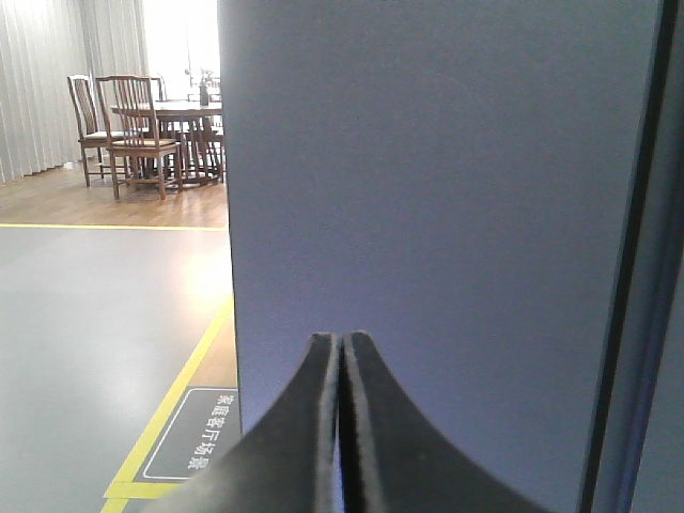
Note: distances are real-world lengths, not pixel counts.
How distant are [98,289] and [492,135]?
2502 millimetres

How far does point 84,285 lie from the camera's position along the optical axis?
2613 mm

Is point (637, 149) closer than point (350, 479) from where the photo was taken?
No

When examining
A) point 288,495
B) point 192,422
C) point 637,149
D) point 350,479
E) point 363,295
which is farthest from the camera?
point 192,422

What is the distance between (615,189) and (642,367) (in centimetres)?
17.6

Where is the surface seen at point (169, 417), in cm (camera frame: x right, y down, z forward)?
(-54.7, 54.6, 165.4)

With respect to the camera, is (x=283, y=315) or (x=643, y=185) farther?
(x=283, y=315)

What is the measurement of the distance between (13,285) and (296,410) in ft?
9.861

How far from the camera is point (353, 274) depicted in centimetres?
51.8

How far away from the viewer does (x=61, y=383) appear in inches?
72.63

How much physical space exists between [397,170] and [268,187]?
122mm

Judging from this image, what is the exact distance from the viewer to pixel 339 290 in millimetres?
523

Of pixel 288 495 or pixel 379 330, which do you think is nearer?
pixel 288 495

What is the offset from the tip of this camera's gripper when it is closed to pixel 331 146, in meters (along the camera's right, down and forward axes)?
(-0.012, -0.118, 0.364)

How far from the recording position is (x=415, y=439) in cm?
7.6

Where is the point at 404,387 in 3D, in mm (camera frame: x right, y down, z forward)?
(62, 150, 549)

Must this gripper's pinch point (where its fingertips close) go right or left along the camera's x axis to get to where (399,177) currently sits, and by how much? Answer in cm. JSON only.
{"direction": "right", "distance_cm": 5.1}

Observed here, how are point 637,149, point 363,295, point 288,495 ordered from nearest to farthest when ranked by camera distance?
point 288,495 → point 637,149 → point 363,295

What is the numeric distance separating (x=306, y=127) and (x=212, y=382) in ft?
4.995

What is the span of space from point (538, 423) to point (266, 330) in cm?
30.0

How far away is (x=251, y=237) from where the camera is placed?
0.512 metres

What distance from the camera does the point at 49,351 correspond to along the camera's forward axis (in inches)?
80.28

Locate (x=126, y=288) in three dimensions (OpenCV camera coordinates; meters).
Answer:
(-1.064, 0.222, 2.581)

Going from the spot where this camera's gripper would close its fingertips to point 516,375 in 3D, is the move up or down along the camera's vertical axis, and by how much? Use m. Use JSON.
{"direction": "down", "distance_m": 0.106}

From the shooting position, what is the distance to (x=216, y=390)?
1.774 m

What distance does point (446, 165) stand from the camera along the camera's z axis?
1.589 feet

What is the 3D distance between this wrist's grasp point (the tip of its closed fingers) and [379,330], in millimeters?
420
